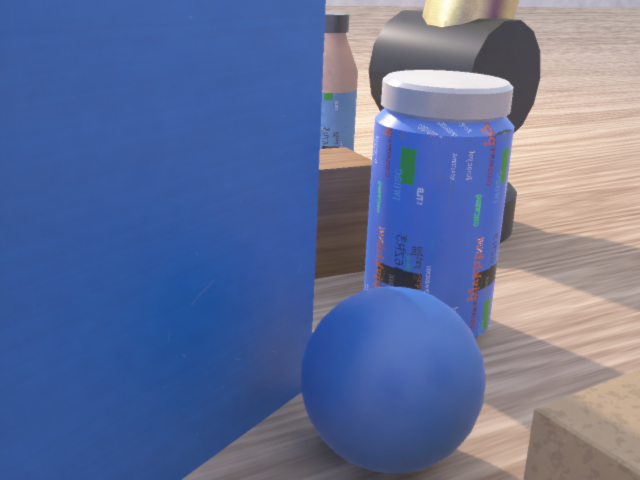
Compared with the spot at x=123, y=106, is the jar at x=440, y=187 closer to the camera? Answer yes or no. no
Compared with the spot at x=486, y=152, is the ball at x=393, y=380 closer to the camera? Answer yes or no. yes
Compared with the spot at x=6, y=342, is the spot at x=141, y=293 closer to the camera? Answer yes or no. no
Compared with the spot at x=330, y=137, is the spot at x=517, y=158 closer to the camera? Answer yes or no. no
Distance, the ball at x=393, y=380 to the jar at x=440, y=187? approx. 12.0 cm
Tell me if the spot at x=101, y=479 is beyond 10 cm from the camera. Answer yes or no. yes
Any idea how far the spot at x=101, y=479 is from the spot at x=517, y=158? approx. 59.8 cm
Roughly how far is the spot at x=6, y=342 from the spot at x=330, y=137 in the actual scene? approx. 41.5 cm
